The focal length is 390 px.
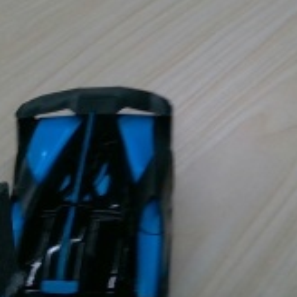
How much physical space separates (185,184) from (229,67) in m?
0.079

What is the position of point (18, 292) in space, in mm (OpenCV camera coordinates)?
(-35, 39, 104)

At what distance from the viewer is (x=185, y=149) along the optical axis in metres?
0.192

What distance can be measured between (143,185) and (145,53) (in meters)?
0.122

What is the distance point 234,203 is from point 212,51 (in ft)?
0.328

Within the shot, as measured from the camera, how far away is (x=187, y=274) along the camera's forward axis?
15.5cm

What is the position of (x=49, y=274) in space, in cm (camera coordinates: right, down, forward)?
(-2.9, 3.7, 11.3)

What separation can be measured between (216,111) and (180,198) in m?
0.054

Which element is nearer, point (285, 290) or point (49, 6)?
point (285, 290)

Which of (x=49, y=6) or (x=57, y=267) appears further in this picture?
(x=49, y=6)

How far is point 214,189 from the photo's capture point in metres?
0.178

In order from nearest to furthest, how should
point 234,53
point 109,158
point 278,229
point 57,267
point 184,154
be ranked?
point 57,267 → point 109,158 → point 278,229 → point 184,154 → point 234,53

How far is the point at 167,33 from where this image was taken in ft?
0.806

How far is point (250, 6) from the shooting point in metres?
0.253

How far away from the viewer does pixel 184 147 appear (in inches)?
7.60

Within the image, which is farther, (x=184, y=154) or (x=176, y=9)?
(x=176, y=9)

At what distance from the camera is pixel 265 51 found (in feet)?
0.746

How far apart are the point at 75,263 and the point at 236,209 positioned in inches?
3.11

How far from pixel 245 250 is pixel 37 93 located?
14.3 centimetres

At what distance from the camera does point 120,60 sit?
235 millimetres

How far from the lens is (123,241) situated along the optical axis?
0.126m

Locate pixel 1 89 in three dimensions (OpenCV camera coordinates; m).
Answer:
(-0.086, -0.034, 0.232)

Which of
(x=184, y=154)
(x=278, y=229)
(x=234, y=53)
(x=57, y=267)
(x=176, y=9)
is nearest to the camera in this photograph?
(x=57, y=267)
